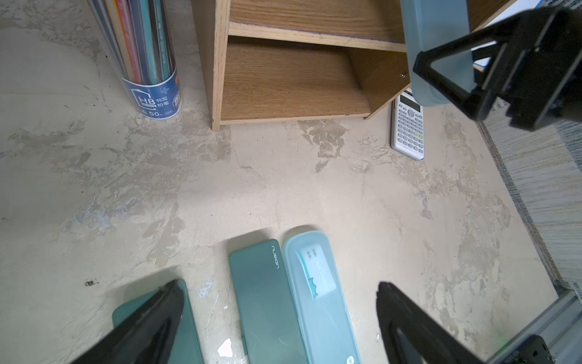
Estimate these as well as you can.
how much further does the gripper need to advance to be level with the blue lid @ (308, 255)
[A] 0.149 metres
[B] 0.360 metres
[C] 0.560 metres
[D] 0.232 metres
[A] 0.149 metres
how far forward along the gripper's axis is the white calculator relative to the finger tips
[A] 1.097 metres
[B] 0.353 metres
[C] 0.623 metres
[B] 0.353 metres
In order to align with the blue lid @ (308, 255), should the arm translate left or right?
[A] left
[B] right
[B] right
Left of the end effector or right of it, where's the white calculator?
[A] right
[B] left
[A] right
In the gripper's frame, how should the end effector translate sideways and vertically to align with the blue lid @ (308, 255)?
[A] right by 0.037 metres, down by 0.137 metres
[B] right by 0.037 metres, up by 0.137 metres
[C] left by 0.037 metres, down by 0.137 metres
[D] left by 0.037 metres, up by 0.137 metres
[A] right by 0.037 metres, down by 0.137 metres
